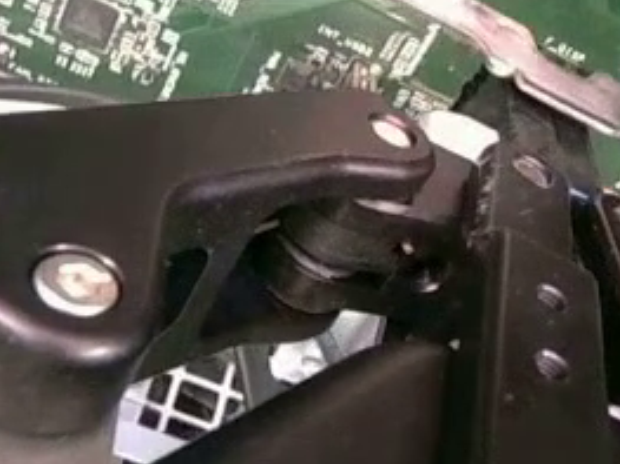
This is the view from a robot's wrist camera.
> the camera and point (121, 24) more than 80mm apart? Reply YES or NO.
YES.
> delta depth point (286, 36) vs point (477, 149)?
73mm.
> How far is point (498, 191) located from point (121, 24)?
121mm.
